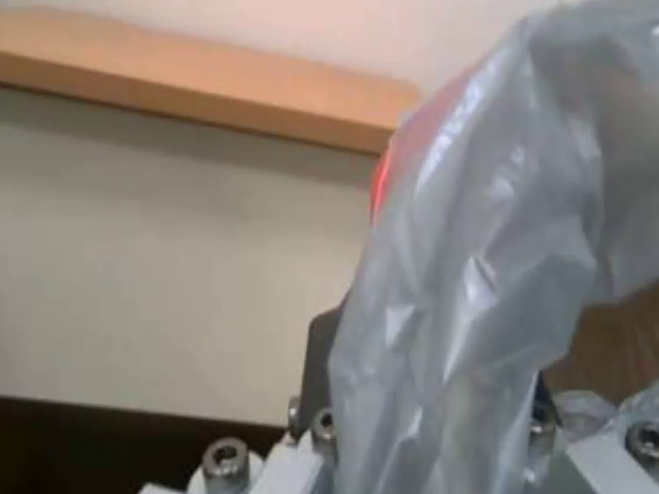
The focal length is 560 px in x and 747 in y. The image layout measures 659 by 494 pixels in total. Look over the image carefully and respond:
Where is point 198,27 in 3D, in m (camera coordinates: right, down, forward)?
(-0.144, -0.184, 0.634)

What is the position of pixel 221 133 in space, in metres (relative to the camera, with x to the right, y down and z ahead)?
(-0.063, -0.050, 0.336)

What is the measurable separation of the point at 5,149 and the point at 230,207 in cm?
13.0

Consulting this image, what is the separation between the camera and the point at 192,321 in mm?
363

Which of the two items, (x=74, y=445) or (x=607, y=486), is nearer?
(x=607, y=486)

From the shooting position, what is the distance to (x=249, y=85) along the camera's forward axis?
381 mm

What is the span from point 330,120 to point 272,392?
14.3 cm

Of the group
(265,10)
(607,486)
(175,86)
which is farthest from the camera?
(265,10)

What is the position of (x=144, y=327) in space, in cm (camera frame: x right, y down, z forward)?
(-11.6, 3.9, 36.1)

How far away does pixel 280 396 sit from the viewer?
1.245ft

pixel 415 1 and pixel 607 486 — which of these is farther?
pixel 415 1

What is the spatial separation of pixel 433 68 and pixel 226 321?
0.411 meters

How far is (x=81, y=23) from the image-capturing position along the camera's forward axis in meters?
0.534

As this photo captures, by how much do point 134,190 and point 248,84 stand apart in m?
0.093

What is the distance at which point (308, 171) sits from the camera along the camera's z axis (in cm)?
34.6

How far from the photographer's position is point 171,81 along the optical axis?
1.098 feet

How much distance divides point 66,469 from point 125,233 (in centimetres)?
39.5

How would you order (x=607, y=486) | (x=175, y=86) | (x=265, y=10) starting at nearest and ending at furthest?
(x=607, y=486) → (x=175, y=86) → (x=265, y=10)

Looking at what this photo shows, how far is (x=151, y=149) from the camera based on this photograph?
336mm

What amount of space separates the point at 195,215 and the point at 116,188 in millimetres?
47

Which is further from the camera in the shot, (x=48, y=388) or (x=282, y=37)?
(x=282, y=37)

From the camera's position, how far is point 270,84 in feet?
1.325

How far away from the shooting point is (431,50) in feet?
2.181
